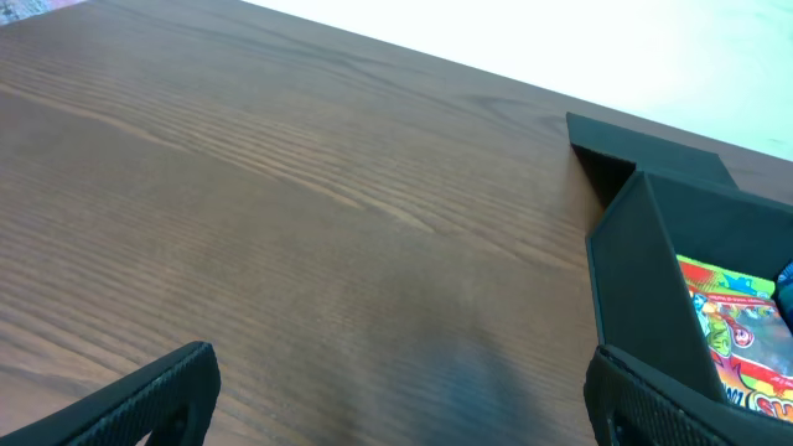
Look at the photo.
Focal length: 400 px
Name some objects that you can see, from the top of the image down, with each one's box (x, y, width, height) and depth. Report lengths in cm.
- black box: [567, 115, 226, 331], 7.5 cm
- colorful candy packet: [678, 255, 115, 167], 28.3 cm

